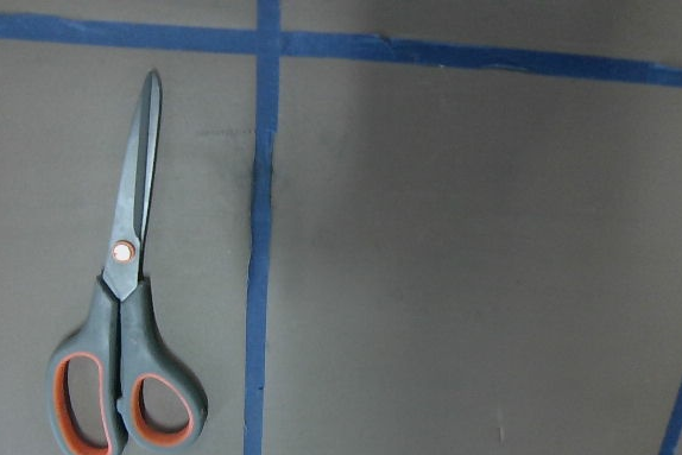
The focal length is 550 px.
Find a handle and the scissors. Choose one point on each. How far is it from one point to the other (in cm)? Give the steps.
Handle: pixel (94, 343), depth ≈ 27.4 cm
Scissors: pixel (118, 337), depth ≈ 27.7 cm
Gap across the image ≈ 1.1 cm
Depth gap = 27.7 − 27.4 = 0.3 cm
Total distance = √(gap across the image² + depth gap²) = √(1.1² + 0.3²) = 1.1 cm
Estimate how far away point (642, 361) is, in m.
0.302
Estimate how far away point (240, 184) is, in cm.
25.9
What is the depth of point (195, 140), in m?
0.252
